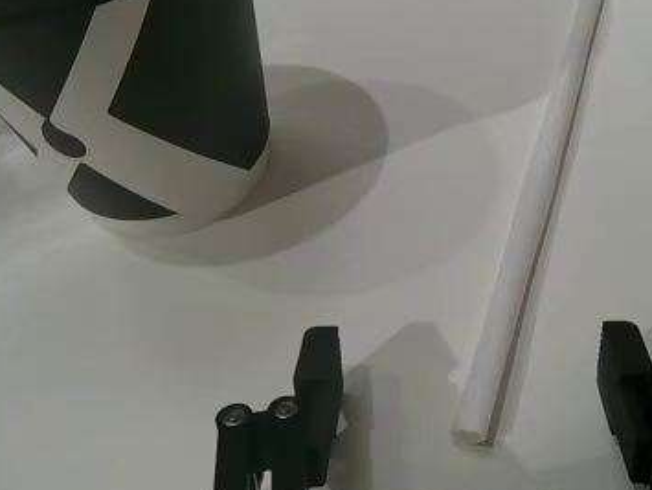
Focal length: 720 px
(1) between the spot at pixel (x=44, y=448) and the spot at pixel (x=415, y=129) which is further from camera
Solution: the spot at pixel (x=415, y=129)
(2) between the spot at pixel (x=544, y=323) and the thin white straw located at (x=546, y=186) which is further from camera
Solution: the thin white straw located at (x=546, y=186)
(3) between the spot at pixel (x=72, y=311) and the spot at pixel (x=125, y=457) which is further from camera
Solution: the spot at pixel (x=72, y=311)
